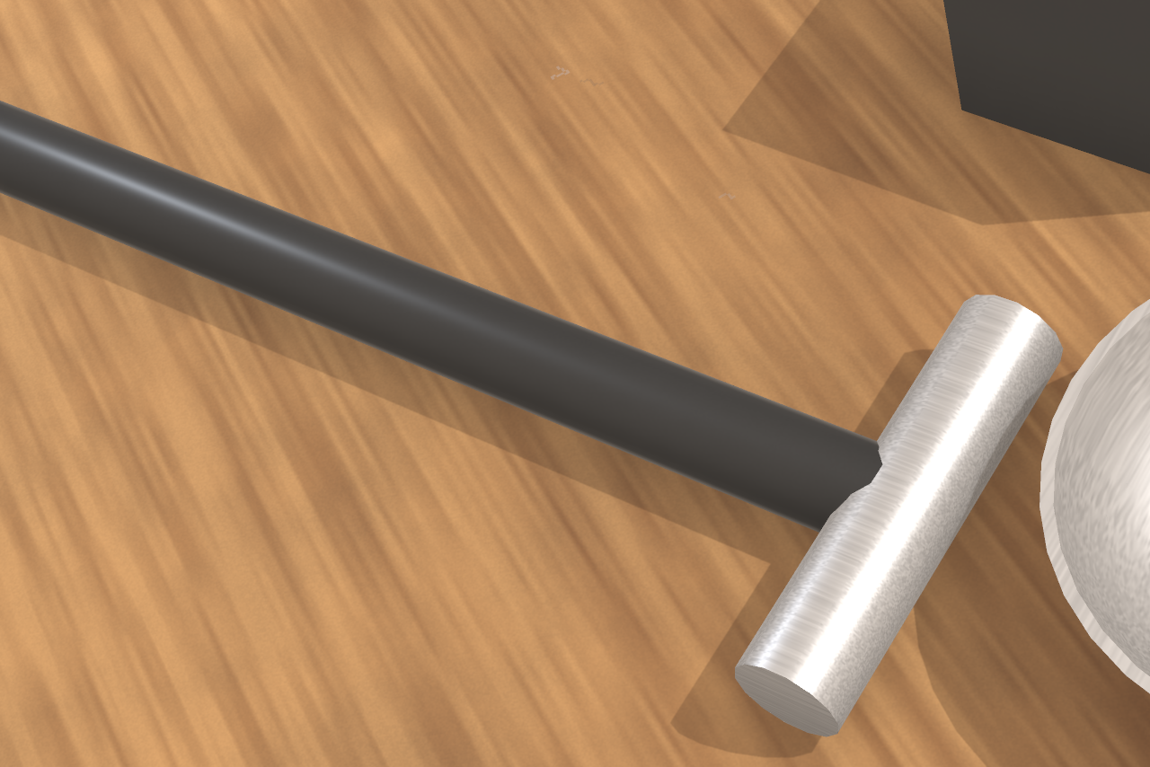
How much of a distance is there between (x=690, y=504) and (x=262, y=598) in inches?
4.34

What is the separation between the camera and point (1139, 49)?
572mm

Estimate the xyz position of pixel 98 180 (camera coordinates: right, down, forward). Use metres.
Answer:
(-0.132, -0.056, 0.664)

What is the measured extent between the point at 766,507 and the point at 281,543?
0.128 m

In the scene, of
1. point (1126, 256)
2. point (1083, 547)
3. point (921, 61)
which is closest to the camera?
point (1083, 547)

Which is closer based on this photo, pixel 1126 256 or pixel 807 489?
pixel 807 489

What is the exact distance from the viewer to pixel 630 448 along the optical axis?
58.3cm

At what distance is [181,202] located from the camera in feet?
2.134

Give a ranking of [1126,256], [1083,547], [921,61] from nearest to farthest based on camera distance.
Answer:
[1083,547]
[1126,256]
[921,61]

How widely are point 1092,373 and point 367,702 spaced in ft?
0.617

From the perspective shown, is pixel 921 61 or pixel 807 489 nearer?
pixel 807 489

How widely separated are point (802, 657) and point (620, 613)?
6.2 cm

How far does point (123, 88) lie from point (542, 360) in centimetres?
19.9

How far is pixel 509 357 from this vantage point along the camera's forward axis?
1.953 feet

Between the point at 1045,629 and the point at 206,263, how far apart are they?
24.7cm

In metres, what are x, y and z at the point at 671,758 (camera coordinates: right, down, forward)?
(0.022, 0.086, 0.548)

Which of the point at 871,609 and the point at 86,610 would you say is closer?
the point at 871,609

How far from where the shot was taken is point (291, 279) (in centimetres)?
63.0

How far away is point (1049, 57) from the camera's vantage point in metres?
0.595

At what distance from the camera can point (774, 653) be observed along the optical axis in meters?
0.527

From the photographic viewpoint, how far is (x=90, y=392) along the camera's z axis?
25.73 inches

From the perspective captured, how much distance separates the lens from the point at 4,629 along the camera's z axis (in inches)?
24.20

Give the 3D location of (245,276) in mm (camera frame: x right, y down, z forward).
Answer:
(-88, -29, 639)
